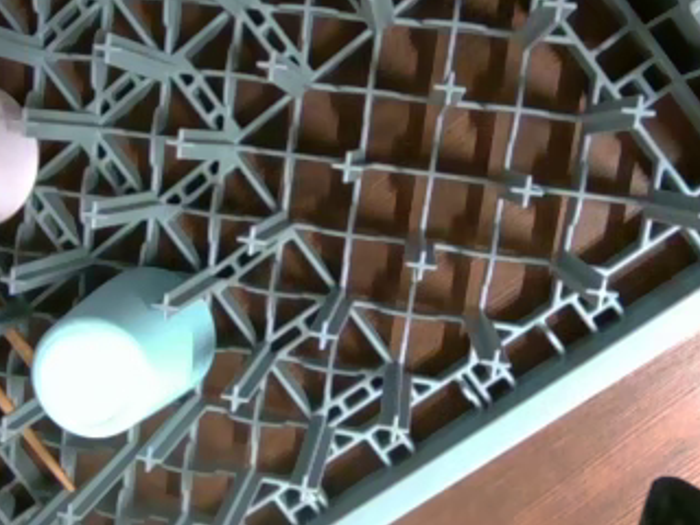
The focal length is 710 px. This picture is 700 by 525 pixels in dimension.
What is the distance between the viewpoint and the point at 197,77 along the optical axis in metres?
0.380

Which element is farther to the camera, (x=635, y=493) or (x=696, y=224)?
(x=635, y=493)

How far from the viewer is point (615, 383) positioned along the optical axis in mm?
403

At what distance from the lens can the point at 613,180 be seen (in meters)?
0.376

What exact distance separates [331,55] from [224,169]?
84 mm

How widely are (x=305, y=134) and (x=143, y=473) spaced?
22.7 cm

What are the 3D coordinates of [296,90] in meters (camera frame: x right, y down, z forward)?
(-0.029, -0.091, 0.373)

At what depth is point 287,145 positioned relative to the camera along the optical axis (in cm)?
38.2

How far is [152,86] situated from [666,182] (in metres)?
0.277

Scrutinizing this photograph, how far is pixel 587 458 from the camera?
0.411m

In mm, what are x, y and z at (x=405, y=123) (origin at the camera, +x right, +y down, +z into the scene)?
(29, -74, 381)

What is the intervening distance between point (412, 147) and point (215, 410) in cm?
18.8

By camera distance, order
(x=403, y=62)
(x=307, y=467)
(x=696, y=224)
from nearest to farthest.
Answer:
(x=696, y=224)
(x=403, y=62)
(x=307, y=467)

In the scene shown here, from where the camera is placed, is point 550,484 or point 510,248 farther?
point 550,484

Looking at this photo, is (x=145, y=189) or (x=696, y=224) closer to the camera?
(x=696, y=224)

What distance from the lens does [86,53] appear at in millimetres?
385

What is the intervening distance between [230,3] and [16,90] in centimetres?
14.0

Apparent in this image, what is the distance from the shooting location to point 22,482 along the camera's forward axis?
42.7 centimetres

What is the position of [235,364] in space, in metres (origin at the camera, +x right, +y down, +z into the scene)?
(-0.067, 0.059, 0.407)

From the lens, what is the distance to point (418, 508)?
16.74 inches

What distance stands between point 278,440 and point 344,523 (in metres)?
0.059

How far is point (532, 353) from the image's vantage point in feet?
1.300

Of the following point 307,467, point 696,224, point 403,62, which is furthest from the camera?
point 307,467
